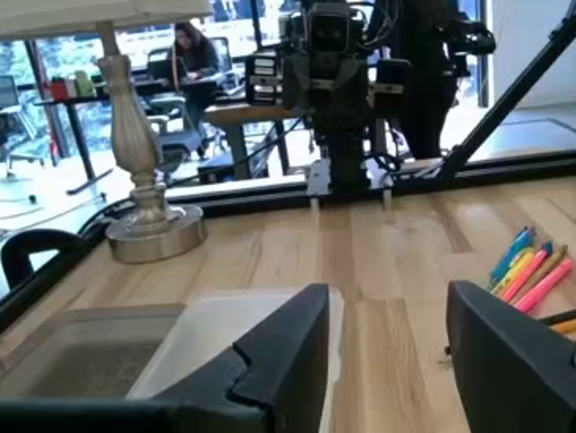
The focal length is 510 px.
[request] Suppose you drive the end effector forward by 49 centimetres. Would you still come up short of the yellow highlighter near column 524, row 255?
[reply] No
[request] Is the yellow highlighter near column 524, row 255 on the left or right of the gripper as seen in the photo?
[reply] Going by the photo, right.
